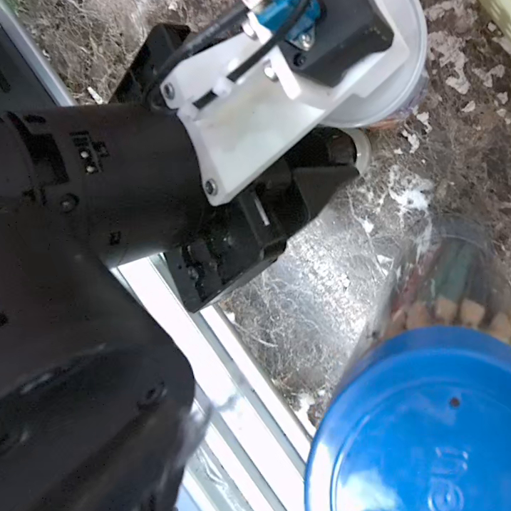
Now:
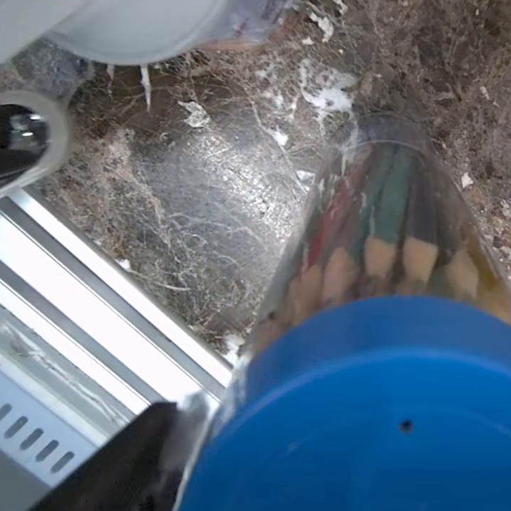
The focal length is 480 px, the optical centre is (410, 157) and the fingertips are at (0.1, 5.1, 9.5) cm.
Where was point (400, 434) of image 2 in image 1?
[451, 407]
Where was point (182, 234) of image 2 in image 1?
[279, 297]
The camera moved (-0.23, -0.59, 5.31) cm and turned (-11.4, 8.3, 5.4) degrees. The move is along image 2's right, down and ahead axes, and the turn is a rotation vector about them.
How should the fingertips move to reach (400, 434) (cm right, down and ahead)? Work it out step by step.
Match in image 1: (451, 407)
Lens distortion: small
Without the rotation = (451, 407) rotated by (11.4, -8.3, -5.4) degrees = (398, 294)
Parallax in y = 294 - 434 = -140 px
Pixels from centre = 294 - 157 = 137 px
Depth = (focal length × move down - pixels from centre × move ahead) / parallax = (480 × (-0.59) - 137 × 5.31) / (-140) = (-283.2 - 727.47) / (-140) = -1010.67 / (-140) = 7.2 cm
Right of the camera ≈ -0.2 cm
Down from the camera ≈ 3.9 cm
Offset = (right, down, depth) - fingertips = (-0.2, 3.9, 7.2) - (0.1, 5.1, 9.5) = (-0.3, -1.2, -2.3) cm
If I closed now, would that point be between the fingertips? no
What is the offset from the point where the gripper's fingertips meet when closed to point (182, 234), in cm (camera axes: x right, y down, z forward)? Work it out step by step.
Match in image 1: (279, 297)
Lens distortion: small
Without the rotation = (279, 297) rotated by (11.4, -8.3, -5.4) degrees = (217, 217)
Parallax in x = 217 - 182 = 35 px
Pixels from centre = 217 - 410 = -193 px
Depth = (focal length × move right - pixels from centre × move ahead) / parallax = (480 × (-0.23) - (-193) × 5.31) / 35 = (-110.4 - (-1024.83)) / 35 = 914.43 / 35 = 26.1 cm
Right of the camera ≈ -12.3 cm
Down from the camera ≈ 3.8 cm
Offset = (right, down, depth) - fingertips = (-12.3, 3.8, 26.1) - (0.1, 5.1, 9.5) = (-12.4, -1.3, 16.6) cm
If I closed now, would that point be between the fingertips? no
